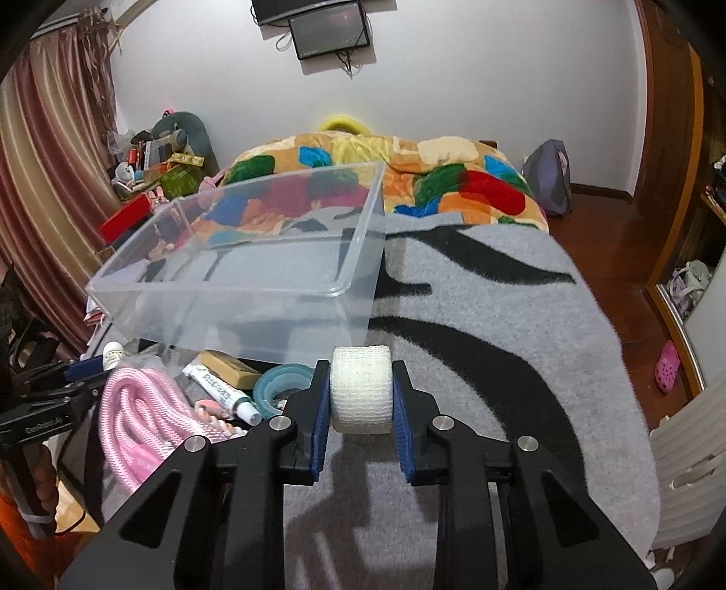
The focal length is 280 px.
**Depth-wise, which is further back, the surface at (398, 268) or the surface at (392, 531)?
(A) the surface at (398, 268) (B) the surface at (392, 531)**
A

**Estimate the camera's range to the white tube at pixel (223, 393).
(A) 22.5 inches (B) 2.9 inches (C) 5.7 inches (D) 11.3 inches**
C

**Where along the depth axis is the grey blanket at pixel (490, 327), counting from the camera?
(A) 4.5 inches (B) 6.5 inches**
B

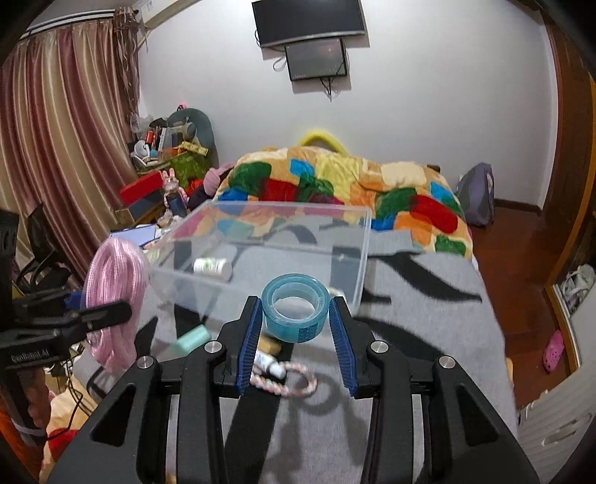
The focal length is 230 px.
**Depth-wise, which is further back, the small white bottle at pixel (212, 266) or the mint-green cylinder at pixel (193, 336)?
(A) the small white bottle (B) the mint-green cylinder**
A

**Estimate the camera's range to the white tube at pixel (270, 367).
(A) 7.1 inches (B) 18.6 inches (C) 11.5 inches**
A

**Where along the depth axis is the patchwork quilt at pixel (335, 185), counting from the camera?
(A) 32.3 inches (B) 68.4 inches**
A

